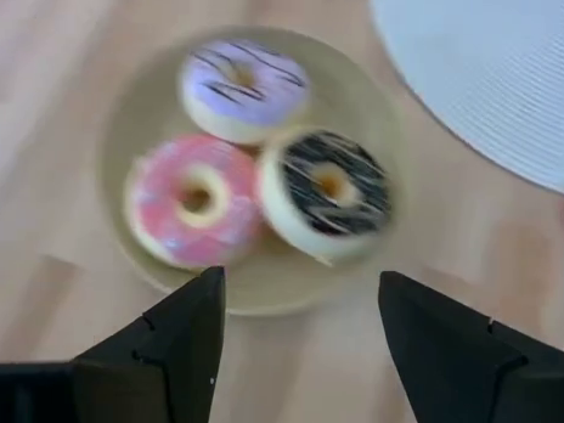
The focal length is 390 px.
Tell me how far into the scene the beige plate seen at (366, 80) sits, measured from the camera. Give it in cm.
27.1cm.
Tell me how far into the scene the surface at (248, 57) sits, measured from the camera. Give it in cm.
25.7cm.
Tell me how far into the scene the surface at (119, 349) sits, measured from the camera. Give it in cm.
6.1cm.
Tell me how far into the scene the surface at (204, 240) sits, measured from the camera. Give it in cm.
21.9cm.
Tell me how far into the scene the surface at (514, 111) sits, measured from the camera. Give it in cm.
29.4cm.
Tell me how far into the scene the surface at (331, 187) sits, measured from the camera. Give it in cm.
22.3cm.
